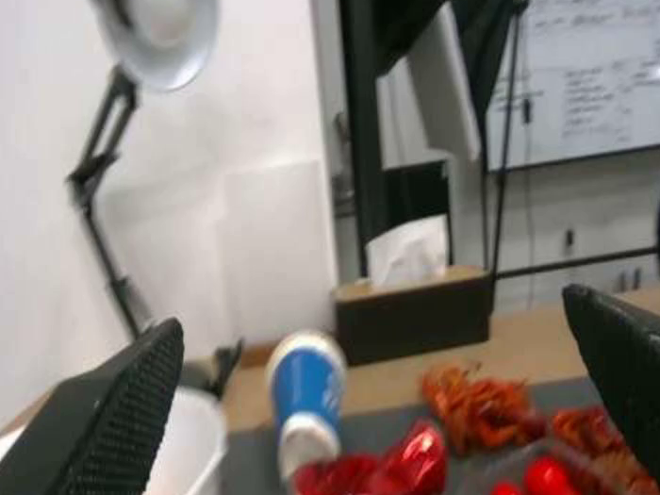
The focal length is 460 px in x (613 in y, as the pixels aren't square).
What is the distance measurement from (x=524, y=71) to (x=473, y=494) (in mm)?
2455

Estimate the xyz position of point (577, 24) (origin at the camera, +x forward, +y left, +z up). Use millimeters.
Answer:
(2439, -1306, 882)

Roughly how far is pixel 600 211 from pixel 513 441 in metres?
2.70

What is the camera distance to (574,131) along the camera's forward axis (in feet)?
8.20

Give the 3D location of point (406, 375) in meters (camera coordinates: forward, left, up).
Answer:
(0.622, -0.105, -0.133)

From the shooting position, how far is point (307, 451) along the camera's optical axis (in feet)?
1.39

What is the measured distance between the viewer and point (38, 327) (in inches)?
30.64

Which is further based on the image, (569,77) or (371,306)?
(569,77)

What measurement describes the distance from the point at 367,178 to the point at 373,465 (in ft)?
1.96

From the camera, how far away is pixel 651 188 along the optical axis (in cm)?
268.2

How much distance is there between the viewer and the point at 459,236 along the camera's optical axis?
104.85 inches

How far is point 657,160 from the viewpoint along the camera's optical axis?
265.5 cm

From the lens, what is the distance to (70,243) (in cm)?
75.9

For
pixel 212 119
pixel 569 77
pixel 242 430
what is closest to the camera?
pixel 242 430

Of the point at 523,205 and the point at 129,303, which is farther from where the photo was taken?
the point at 523,205

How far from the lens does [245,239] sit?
734 millimetres

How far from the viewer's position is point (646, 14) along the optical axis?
95.74 inches

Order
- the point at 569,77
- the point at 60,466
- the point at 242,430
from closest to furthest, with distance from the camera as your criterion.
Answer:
the point at 60,466 → the point at 242,430 → the point at 569,77

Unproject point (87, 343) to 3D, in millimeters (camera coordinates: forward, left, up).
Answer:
(784, 420, -126)

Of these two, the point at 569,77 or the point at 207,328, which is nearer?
the point at 207,328

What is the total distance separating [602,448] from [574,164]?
2620mm

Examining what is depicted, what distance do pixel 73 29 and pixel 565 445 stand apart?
0.78 m

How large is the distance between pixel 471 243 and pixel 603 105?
882 mm
